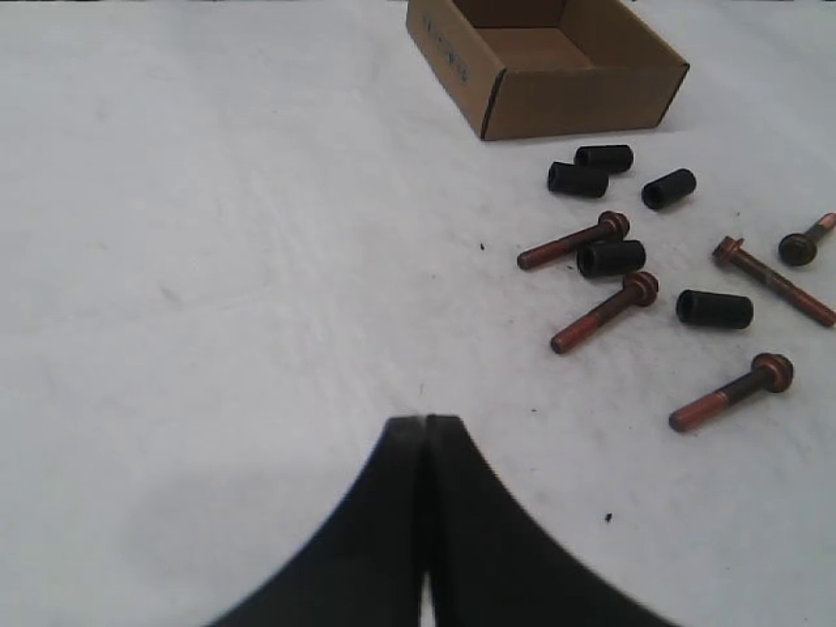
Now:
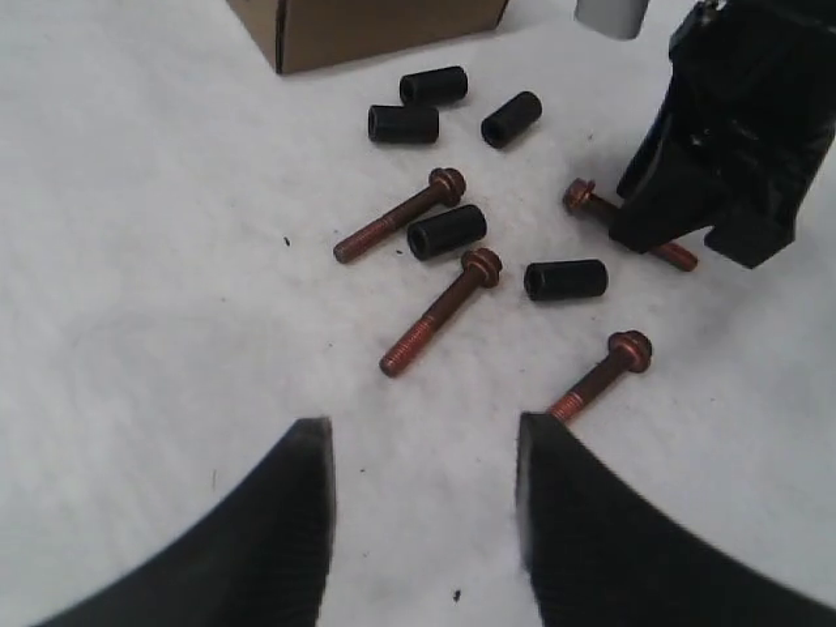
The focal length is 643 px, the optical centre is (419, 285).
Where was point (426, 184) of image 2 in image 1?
[595, 223]
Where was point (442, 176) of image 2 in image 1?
[610, 218]
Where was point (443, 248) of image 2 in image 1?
[607, 270]
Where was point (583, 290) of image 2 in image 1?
[731, 317]
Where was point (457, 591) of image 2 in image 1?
[609, 514]
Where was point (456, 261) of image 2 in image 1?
[616, 283]
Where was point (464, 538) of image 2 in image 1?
[616, 479]
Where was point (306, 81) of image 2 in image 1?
[501, 146]
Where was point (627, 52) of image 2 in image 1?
[775, 157]
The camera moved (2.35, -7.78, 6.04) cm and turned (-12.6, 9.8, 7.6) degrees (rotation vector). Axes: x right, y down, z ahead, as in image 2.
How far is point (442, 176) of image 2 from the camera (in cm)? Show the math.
Match in image 1: (610, 218)
Lens distortion: small
With the camera's turn undone = (610, 218) rotated by (12.6, -9.8, -7.6) degrees = (482, 56)
Disparity in y = 56 - 176 = -120 px
Pixels from centre = 56 - 285 = -229 px
Depth = (focal length * move down - pixels from centre * move ahead) / disparity = (643 * (-7.78) - (-229) * 6.04) / (-120) = (-5002.54 - (-1383.16)) / (-120) = -3619.38 / (-120) = 30.2 cm
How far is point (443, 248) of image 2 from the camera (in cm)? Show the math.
Match in image 1: (607, 270)
Lens distortion: small
With the camera's turn undone = (607, 270) rotated by (12.6, -9.8, -7.6) degrees = (483, 111)
Disparity in y = 111 - 248 = -137 px
Pixels from centre = 111 - 285 = -174 px
Depth = (focal length * move down - pixels from centre * move ahead) / disparity = (643 * (-7.78) - (-174) * 6.04) / (-137) = (-5002.54 - (-1050.96)) / (-137) = -3951.58 / (-137) = 28.8 cm
